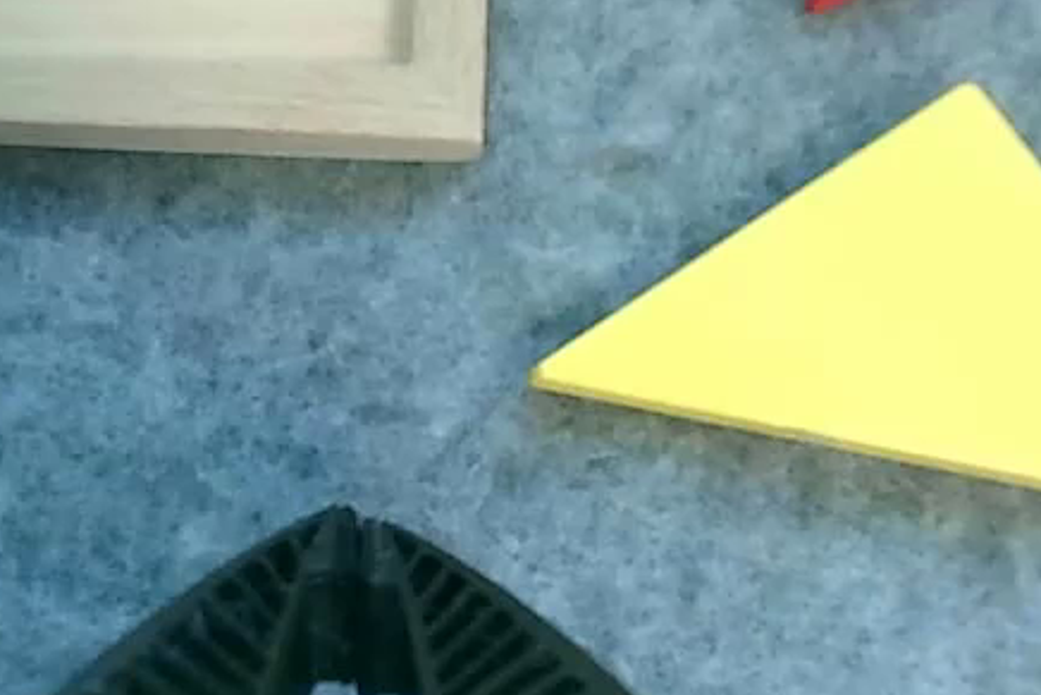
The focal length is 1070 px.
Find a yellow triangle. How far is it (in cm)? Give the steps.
Location: (891, 323)
Edges: (847, 449), (915, 112)
Span in the image = √((915 − 847)² + (449 − 112)²) = 344 px
True span ≈ 4.5 cm
Distance = focal length × true span ÷ span in the image = 1070 × 4.5 ÷ 344 = 14.0 cm
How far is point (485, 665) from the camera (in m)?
0.099
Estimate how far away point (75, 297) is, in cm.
14.4
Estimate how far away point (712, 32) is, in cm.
15.1
